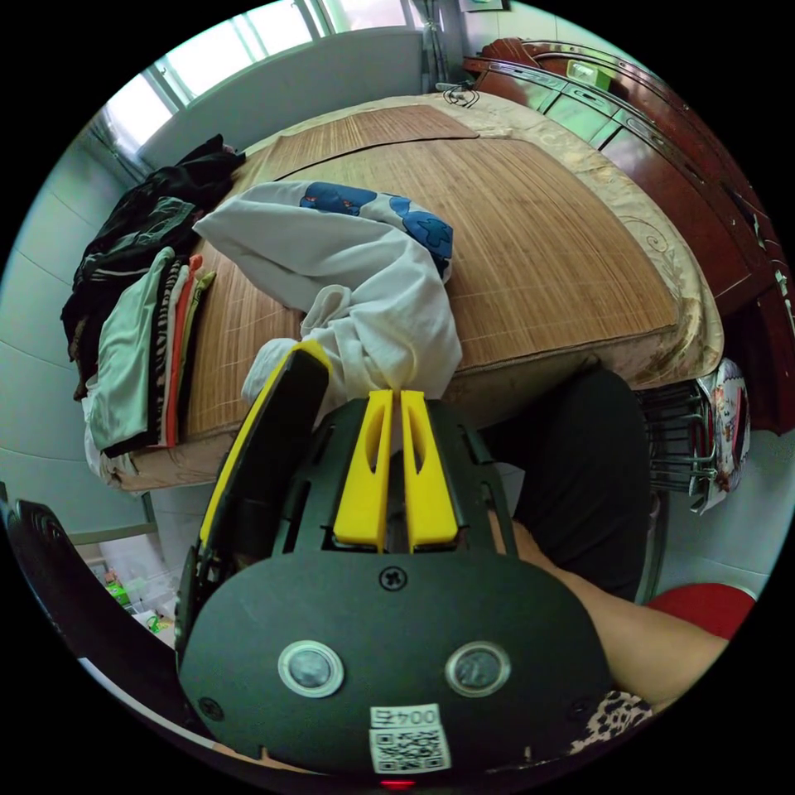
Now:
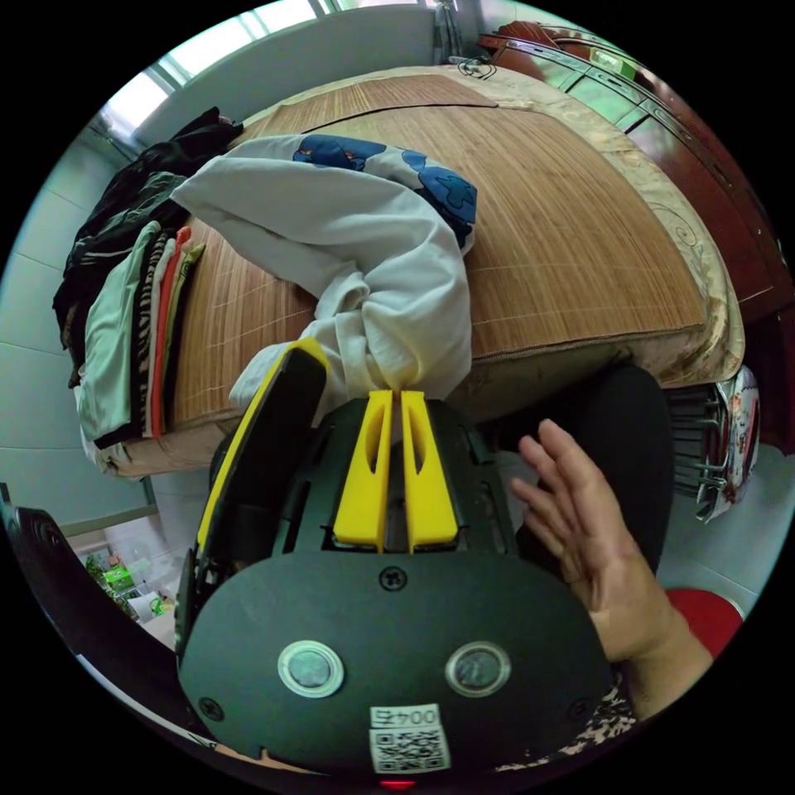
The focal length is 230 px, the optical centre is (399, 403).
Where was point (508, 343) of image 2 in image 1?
[481, 358]
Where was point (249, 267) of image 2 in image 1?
[259, 296]
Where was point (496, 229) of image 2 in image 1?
[471, 261]
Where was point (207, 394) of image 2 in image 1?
[221, 408]
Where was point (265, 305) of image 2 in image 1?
[275, 331]
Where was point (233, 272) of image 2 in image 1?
[245, 300]
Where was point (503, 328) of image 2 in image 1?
[477, 345]
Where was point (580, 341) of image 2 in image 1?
[546, 352]
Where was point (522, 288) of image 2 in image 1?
[493, 311]
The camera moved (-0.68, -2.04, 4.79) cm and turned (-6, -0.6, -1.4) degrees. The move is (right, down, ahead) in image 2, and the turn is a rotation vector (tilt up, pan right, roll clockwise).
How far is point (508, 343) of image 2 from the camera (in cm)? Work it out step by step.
Match in image 1: (481, 358)
Lens distortion: too large to triangulate
Depth by eye ~ 23.1 cm
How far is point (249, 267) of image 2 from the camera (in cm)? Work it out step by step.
Match in image 1: (259, 296)
Lens distortion: too large to triangulate
Depth by eye ~ 29.7 cm
